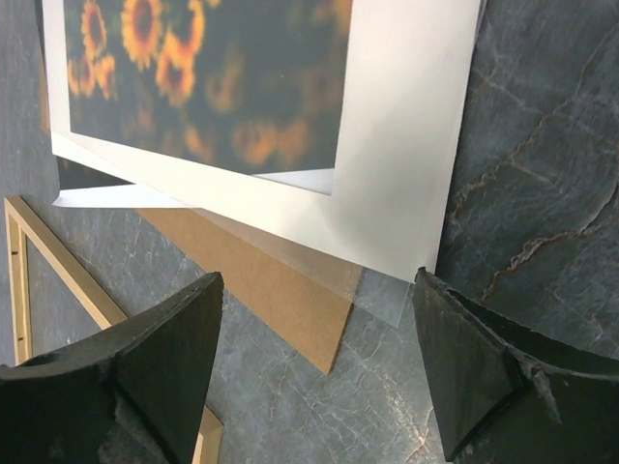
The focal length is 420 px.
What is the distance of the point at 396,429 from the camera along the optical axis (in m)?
0.17

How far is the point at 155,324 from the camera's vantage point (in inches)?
3.76

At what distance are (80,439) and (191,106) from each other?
0.674 feet

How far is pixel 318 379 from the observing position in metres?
0.20

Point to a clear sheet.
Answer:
(388, 291)

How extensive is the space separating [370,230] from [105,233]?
0.27 m

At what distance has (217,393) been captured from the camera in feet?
0.87

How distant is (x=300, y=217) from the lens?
0.621 ft

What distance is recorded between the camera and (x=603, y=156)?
11.2 cm

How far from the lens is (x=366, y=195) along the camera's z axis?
0.536 feet

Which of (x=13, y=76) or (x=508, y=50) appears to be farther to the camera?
(x=13, y=76)

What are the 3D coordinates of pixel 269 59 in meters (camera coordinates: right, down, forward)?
(-0.018, -0.079, 0.191)

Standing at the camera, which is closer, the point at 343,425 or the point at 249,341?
the point at 343,425

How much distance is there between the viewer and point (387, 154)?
0.505 ft

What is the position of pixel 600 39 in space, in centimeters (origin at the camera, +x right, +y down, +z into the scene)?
(7.8, -5.2, 10.9)

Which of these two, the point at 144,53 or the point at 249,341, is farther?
the point at 144,53

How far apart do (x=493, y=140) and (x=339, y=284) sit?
3.33 inches

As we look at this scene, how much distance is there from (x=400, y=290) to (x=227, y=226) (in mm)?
109
